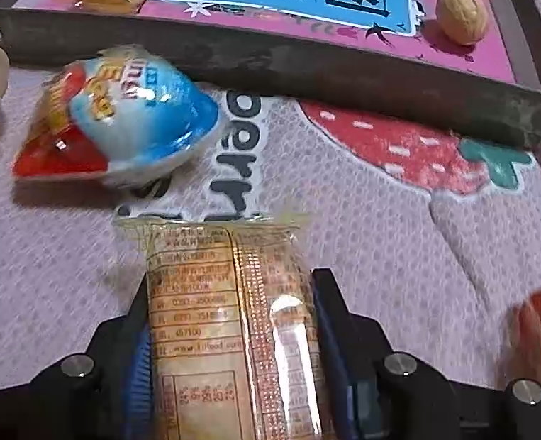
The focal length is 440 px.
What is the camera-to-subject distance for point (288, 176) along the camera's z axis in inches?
6.71

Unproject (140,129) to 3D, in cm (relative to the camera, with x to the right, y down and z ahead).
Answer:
(-4.2, -2.9, 13.3)

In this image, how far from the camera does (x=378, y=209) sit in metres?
0.16

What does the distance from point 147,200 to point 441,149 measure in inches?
5.04

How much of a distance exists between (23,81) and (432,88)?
0.20m

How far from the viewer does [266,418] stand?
84 millimetres

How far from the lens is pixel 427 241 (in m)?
0.16

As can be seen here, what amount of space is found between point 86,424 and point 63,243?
3.70 inches

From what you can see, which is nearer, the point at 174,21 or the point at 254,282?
the point at 254,282

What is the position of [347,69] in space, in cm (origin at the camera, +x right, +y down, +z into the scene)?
(3.4, -6.4, 17.9)

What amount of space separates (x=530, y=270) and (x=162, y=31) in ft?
0.61

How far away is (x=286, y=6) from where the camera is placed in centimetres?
22.4

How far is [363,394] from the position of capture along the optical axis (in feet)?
0.24

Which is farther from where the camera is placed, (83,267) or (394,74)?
(394,74)

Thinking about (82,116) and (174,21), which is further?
(174,21)

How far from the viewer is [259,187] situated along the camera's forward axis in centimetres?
16.7

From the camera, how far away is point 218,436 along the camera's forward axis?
8.1cm
